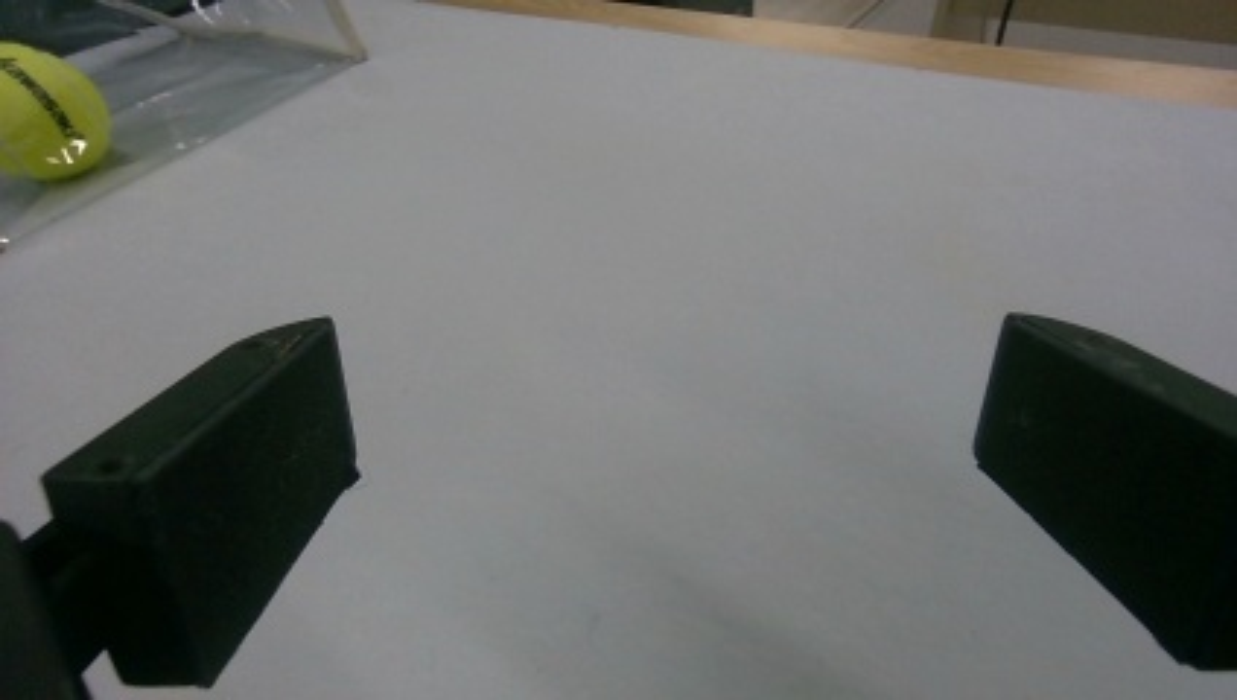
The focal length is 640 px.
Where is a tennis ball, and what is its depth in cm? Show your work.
Pixel: (45, 91)
Edge pixels: (56, 56), (56, 179)
Apparent size = 179 - 56 = 123 px
True size ≈ 6.2 cm
Depth = focal length × true size / apparent size = 640 × 6.2 / 123 = 32.3 cm
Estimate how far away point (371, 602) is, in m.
0.162
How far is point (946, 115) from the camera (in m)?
0.304
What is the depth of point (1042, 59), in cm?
36.9
